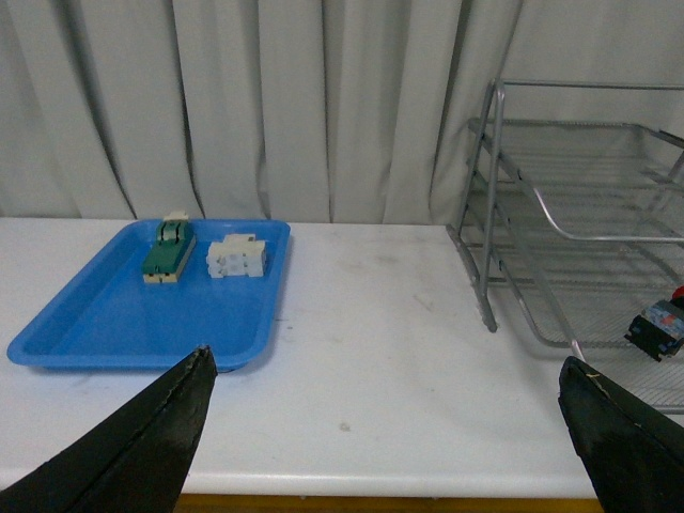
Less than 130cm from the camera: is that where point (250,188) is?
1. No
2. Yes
2. Yes
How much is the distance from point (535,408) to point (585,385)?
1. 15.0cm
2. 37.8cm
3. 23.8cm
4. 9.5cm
2. 37.8cm
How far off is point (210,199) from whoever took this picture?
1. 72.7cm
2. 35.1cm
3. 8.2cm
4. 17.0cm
1. 72.7cm
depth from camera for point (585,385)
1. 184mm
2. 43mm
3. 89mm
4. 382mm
3. 89mm
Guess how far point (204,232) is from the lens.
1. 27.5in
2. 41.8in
1. 27.5in
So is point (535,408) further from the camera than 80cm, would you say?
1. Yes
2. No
2. No
